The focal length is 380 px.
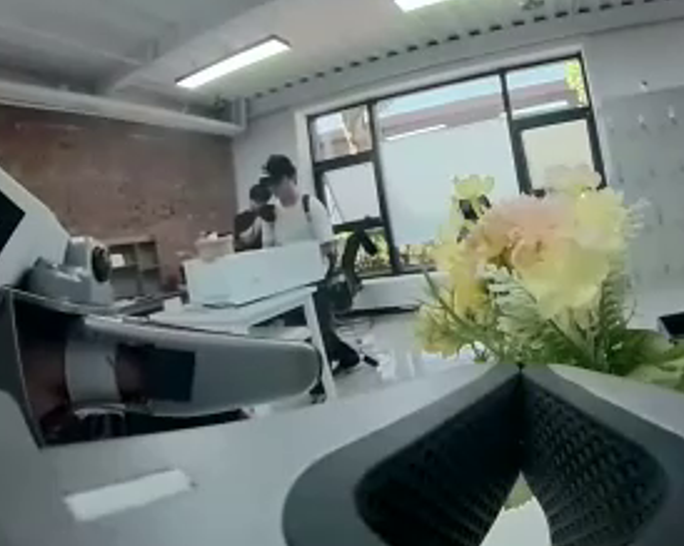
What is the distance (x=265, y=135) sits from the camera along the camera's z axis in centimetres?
502.1

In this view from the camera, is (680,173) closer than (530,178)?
Yes

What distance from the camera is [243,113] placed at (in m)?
4.890

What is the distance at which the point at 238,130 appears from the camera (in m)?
4.988

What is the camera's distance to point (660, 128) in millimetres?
2225

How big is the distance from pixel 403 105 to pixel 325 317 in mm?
2697

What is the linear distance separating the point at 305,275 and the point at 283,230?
0.511m

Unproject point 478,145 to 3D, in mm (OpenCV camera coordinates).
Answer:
(1417, -1378, 3812)

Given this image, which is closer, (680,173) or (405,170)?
(680,173)

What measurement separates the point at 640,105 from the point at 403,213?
2.894 metres

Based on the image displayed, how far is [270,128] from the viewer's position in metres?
4.963

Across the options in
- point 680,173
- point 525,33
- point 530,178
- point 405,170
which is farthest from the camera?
point 405,170

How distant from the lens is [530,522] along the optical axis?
0.335 meters

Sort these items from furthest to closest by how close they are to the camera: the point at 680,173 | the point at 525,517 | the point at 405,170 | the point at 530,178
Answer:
the point at 405,170 > the point at 530,178 > the point at 680,173 > the point at 525,517

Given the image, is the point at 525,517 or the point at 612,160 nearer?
the point at 525,517

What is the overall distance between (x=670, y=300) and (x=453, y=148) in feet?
9.142

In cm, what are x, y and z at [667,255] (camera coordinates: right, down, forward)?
(271.4, -0.2, 244.4)

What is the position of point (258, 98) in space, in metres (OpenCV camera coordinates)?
(-1.193, -2.136, 4.834)

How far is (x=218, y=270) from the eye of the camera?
209.4 centimetres

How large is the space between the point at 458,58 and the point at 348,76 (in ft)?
4.351

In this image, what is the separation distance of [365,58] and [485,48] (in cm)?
135.2

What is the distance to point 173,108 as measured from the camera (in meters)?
4.300

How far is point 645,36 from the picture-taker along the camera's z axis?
2357mm
